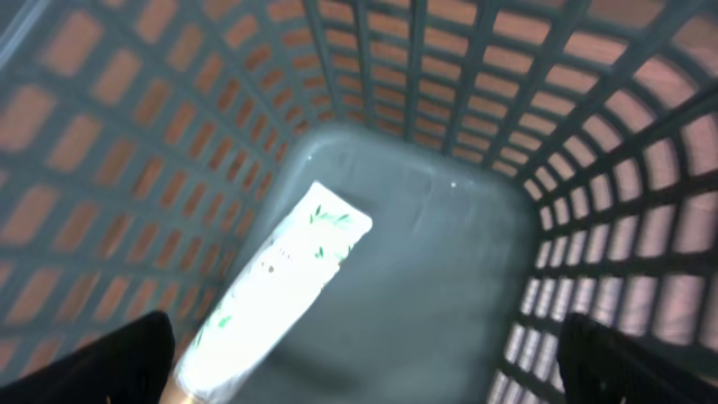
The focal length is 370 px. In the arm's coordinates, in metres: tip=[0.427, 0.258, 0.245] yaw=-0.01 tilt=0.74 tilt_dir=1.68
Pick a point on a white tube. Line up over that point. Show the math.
White tube: at (285, 275)
Going straight down, the gripper lands at: (387, 315)
Gap right in the image ≈ -0.080 m
Gap up in the image ≈ 0.030 m
Image right, in the arm's axes = (cos(yaw), sin(yaw)) = (cos(-0.01), sin(-0.01)) = (1.000, -0.010)
Image up, in the arm's axes = (-sin(yaw), cos(yaw)) = (0.010, 1.000)
Move = gap right · image right + gap up · image up = -0.080 · (1.000, -0.010) + 0.030 · (0.010, 1.000) = (-0.080, 0.031) m
Target = tip + move = (0.427, 0.258) + (-0.080, 0.031) = (0.347, 0.289) m
Distance to move = √((-0.080)² + 0.031²) = 0.086 m
Lined up already (within 0.02 m)? 0.086 ≥ 0.02, so no
